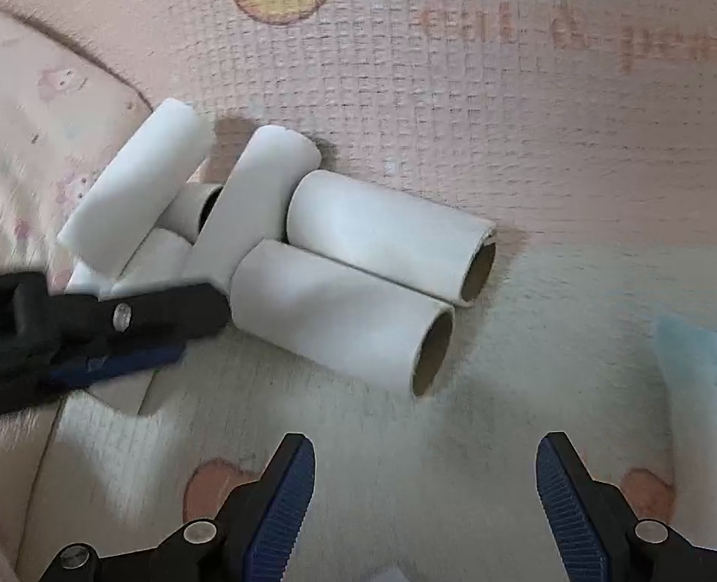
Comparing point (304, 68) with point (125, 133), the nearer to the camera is point (304, 68).
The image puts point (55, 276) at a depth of 9.9 in.
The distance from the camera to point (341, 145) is 10.1 in.
